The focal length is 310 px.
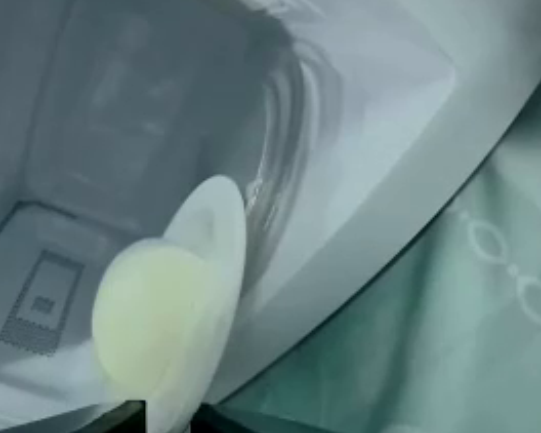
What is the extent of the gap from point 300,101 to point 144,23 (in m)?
0.214

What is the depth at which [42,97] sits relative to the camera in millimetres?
261

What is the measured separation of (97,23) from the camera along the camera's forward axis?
0.812ft

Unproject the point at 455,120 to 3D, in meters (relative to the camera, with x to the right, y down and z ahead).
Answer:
(0.055, -0.028, 0.090)

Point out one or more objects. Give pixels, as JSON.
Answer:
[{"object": "food", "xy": [150, 308]}]

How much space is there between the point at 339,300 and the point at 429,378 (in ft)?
0.143

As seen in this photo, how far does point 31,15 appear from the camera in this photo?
189mm

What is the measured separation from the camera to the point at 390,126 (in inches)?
4.00

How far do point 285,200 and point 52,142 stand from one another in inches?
12.06

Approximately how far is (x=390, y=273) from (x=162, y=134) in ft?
0.929

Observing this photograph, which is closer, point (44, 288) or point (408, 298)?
point (408, 298)

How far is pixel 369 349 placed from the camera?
125 millimetres

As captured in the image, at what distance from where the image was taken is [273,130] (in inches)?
6.24

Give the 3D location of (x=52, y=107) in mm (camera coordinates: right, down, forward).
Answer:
(-226, -126, 274)

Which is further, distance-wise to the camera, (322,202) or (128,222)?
(128,222)

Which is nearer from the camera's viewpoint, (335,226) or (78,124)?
(335,226)

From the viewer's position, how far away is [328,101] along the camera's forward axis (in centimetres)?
13.8

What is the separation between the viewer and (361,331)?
132 millimetres
